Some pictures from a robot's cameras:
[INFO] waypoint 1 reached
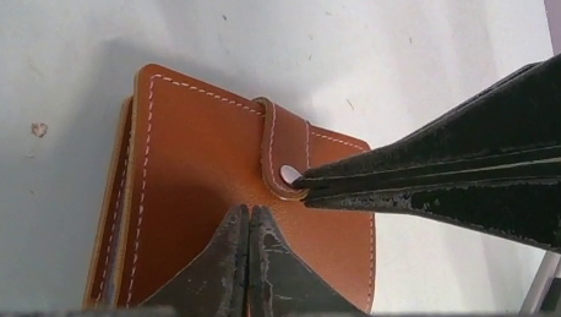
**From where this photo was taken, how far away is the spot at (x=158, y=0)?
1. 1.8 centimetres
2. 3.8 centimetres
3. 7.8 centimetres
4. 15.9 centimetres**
4. 15.9 centimetres

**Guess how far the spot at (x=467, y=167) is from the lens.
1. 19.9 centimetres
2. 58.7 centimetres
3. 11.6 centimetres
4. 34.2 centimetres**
3. 11.6 centimetres

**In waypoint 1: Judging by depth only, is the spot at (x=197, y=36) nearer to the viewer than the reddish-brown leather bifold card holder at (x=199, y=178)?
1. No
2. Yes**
1. No

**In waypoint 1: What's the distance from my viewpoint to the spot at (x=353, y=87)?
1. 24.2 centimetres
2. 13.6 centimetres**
1. 24.2 centimetres

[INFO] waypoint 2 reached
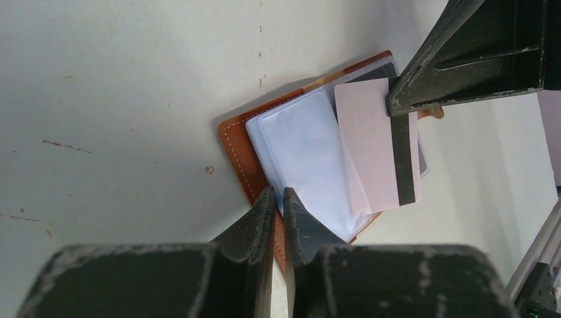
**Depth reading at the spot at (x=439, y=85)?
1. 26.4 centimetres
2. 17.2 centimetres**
2. 17.2 centimetres

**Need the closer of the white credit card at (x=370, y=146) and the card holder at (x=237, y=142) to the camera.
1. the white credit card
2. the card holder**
2. the card holder

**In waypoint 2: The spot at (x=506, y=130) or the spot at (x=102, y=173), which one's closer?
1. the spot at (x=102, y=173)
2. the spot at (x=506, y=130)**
1. the spot at (x=102, y=173)

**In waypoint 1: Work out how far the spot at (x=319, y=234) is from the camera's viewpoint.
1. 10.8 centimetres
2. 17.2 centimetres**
2. 17.2 centimetres

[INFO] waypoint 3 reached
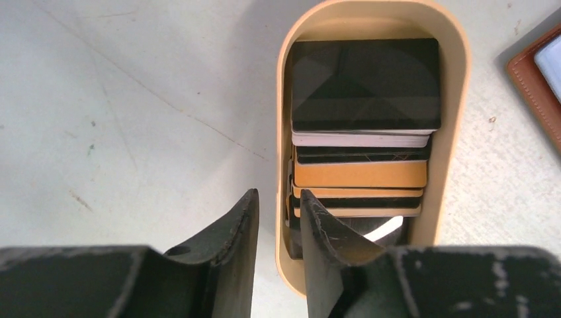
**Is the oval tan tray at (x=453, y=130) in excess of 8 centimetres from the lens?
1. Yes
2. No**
1. Yes

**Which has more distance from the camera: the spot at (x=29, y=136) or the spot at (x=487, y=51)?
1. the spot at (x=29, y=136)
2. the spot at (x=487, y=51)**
1. the spot at (x=29, y=136)

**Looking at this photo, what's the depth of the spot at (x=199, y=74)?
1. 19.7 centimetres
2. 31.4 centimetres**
1. 19.7 centimetres

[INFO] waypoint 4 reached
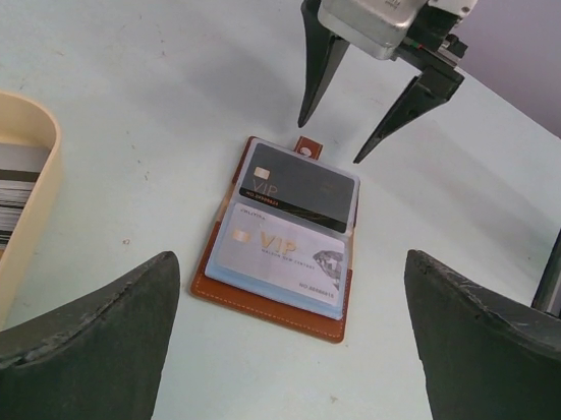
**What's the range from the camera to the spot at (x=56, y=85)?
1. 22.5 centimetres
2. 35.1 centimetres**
2. 35.1 centimetres

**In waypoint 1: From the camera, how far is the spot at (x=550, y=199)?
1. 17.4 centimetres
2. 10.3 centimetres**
2. 10.3 centimetres

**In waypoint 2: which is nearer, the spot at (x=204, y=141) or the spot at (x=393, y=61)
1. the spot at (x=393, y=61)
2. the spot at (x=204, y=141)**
2. the spot at (x=204, y=141)

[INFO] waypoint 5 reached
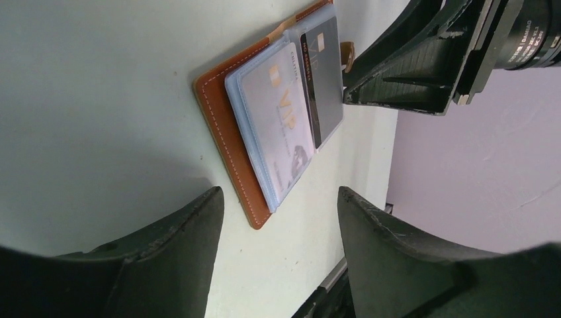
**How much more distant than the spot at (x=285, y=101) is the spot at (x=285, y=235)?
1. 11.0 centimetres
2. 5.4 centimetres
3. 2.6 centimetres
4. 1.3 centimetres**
2. 5.4 centimetres

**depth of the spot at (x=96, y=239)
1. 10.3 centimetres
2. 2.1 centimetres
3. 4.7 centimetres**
1. 10.3 centimetres

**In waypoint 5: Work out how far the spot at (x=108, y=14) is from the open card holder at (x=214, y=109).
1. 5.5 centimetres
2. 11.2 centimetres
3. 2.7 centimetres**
1. 5.5 centimetres

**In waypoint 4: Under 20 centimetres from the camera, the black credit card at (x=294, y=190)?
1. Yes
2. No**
2. No

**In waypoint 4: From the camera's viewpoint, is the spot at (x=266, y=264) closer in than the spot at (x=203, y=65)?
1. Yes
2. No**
1. Yes

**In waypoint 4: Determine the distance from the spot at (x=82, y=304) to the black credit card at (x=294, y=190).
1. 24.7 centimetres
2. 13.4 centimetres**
1. 24.7 centimetres

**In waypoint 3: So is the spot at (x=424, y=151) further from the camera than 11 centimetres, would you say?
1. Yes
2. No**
1. Yes

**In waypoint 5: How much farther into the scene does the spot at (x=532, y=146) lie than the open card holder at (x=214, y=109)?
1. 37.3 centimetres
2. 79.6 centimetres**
1. 37.3 centimetres

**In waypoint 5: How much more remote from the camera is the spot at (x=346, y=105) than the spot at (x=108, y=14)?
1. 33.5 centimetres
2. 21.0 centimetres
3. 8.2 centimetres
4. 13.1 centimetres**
2. 21.0 centimetres

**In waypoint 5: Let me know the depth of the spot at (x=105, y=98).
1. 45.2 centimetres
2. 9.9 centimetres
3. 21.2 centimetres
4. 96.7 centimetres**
2. 9.9 centimetres

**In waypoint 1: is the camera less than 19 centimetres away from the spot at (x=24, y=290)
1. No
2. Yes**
2. Yes

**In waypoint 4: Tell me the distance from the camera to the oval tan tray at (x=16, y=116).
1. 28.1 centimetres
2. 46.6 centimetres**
1. 28.1 centimetres

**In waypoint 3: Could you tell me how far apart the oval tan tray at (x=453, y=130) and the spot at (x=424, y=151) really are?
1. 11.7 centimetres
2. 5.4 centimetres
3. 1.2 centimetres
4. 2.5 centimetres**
4. 2.5 centimetres

